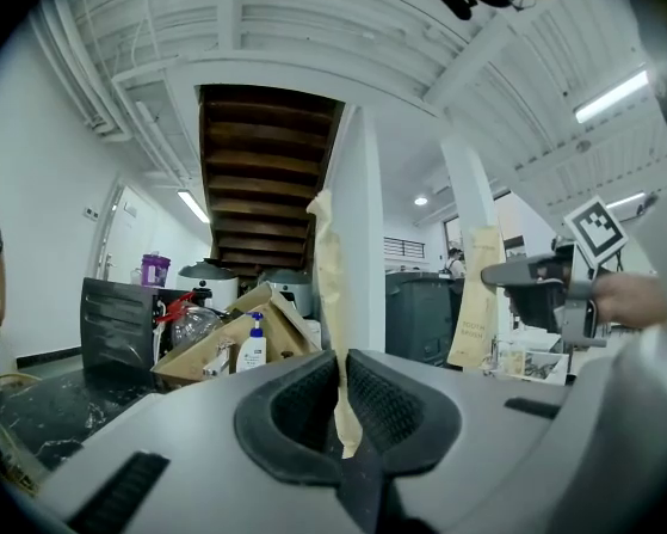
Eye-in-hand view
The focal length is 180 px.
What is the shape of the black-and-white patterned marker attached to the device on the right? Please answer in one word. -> Square
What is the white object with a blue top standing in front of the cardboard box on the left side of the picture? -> It is a pump bottle.
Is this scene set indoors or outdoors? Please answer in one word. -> Indoors
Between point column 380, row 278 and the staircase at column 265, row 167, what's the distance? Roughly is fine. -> Approximately 154 cm
